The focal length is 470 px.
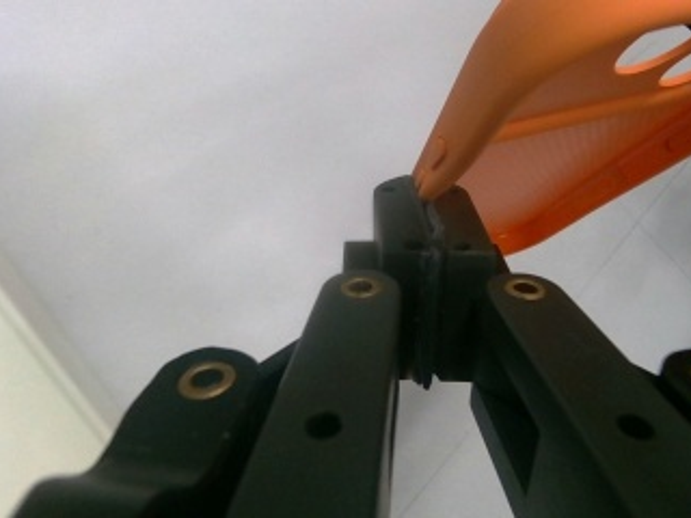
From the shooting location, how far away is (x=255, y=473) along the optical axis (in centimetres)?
4.8

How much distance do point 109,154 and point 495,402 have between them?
0.762 feet

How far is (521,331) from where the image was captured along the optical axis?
0.07 m

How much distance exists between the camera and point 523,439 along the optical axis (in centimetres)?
7.1

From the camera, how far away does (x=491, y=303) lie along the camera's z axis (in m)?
0.08

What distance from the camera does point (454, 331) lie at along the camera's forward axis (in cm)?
9.0

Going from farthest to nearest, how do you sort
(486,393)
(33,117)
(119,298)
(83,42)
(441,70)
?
(441,70) > (83,42) > (33,117) > (119,298) > (486,393)

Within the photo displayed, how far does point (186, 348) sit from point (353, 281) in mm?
159

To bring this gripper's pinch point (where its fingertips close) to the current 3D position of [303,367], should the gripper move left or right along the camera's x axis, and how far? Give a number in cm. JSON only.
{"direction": "left", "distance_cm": 1.9}

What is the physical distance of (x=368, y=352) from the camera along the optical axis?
0.07 meters

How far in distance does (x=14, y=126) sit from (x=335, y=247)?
0.544 ft

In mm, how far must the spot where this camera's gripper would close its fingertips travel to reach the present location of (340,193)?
167

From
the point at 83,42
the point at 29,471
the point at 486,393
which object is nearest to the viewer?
the point at 486,393

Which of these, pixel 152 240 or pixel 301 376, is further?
pixel 152 240

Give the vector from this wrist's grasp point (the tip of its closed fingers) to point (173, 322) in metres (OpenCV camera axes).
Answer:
(-0.092, 0.034, 0.116)

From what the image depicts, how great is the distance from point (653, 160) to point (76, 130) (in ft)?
0.85

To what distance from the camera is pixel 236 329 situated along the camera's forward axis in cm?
22.9

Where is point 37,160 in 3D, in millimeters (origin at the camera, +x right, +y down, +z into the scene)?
(-146, -47, 235)

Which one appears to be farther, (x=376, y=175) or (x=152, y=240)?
(x=376, y=175)

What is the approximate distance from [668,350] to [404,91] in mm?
243

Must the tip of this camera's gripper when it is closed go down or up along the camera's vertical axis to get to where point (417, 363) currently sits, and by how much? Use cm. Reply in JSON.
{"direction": "down", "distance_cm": 2.6}

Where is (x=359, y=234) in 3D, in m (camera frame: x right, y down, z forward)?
(0.008, -0.014, 0.263)

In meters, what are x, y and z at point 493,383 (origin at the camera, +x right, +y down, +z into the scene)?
(0.026, 0.022, 0.081)

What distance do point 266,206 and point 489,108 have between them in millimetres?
185

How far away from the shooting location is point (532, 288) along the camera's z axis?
8.1 centimetres

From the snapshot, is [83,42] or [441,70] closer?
[83,42]

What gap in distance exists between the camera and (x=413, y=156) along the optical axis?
0.29 m
